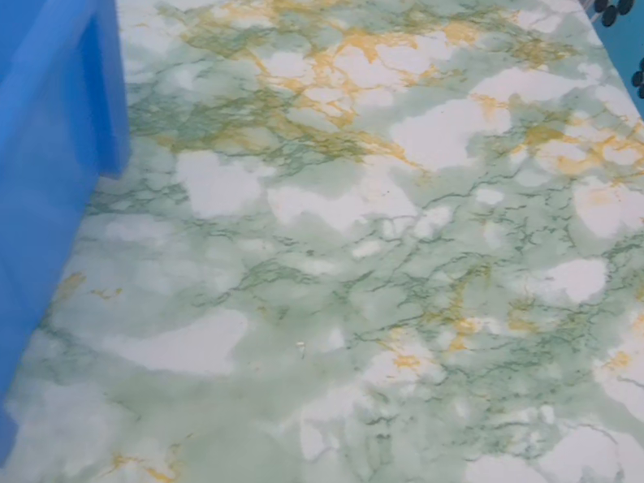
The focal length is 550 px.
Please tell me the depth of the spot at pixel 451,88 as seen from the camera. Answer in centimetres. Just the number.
41.0

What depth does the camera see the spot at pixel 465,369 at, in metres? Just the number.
0.295

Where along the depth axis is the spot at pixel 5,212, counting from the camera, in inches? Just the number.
6.7

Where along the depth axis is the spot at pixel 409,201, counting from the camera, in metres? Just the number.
0.344

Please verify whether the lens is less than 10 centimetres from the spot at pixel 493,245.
no

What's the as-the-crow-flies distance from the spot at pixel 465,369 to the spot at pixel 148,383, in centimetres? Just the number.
16.3

